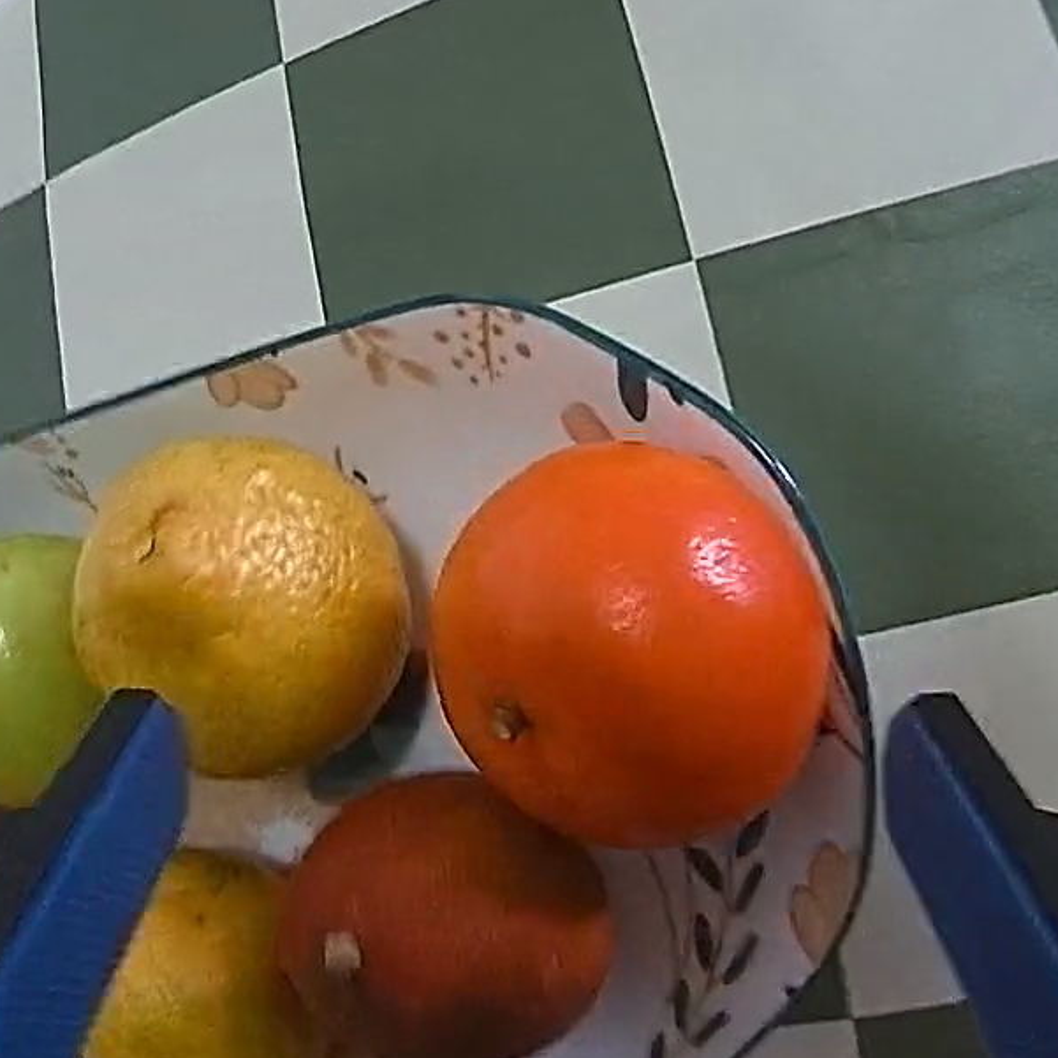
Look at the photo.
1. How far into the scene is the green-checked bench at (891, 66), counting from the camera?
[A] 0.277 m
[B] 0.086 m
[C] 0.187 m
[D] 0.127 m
C
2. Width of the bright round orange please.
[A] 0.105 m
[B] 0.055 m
B
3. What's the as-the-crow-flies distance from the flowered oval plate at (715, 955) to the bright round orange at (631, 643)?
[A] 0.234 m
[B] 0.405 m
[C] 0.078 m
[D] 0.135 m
C
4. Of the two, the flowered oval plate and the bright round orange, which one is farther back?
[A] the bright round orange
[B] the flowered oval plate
B
